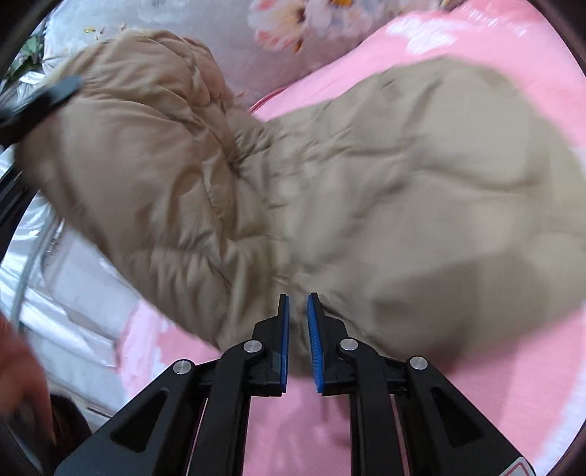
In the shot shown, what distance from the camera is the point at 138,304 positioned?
637 mm

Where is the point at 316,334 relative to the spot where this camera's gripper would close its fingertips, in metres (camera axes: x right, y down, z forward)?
(0.008, -0.002, -0.045)

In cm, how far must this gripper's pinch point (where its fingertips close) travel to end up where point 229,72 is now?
72.7

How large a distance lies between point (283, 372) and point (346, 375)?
21 millimetres

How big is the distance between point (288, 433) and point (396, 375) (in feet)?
0.409

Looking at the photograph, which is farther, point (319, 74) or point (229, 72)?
point (229, 72)

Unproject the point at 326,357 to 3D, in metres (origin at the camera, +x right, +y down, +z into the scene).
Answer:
(0.011, 0.039, 0.073)

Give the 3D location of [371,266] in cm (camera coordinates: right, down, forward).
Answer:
(4.1, 1.1, 11.7)

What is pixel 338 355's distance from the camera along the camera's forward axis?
0.245ft

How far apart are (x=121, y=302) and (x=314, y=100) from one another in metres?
0.834

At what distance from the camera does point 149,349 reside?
0.409 m

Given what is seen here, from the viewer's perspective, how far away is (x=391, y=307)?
0.103 meters

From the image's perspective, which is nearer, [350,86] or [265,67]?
[350,86]

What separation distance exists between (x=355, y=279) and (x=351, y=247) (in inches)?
0.82

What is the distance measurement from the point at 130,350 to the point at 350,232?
71.4cm

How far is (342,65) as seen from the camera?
392 millimetres

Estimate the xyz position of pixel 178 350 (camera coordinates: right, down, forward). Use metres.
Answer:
(-0.188, 0.169, 0.308)

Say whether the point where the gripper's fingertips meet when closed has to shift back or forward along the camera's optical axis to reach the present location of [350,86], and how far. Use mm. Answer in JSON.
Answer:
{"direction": "forward", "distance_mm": 221}

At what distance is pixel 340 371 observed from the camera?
6.8 cm

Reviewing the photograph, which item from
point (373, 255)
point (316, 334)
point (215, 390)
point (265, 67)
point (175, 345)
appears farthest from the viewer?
point (265, 67)

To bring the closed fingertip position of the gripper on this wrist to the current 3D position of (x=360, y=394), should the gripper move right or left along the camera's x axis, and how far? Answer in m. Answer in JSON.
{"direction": "right", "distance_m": 0.018}

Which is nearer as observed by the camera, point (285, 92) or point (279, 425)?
point (279, 425)

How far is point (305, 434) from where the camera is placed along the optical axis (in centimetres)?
12.0

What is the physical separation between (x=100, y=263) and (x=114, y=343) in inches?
10.83

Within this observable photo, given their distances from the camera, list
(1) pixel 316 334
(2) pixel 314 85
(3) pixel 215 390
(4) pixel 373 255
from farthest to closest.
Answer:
(2) pixel 314 85 → (4) pixel 373 255 → (1) pixel 316 334 → (3) pixel 215 390

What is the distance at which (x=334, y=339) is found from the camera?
81 mm

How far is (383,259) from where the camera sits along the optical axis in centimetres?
11.6
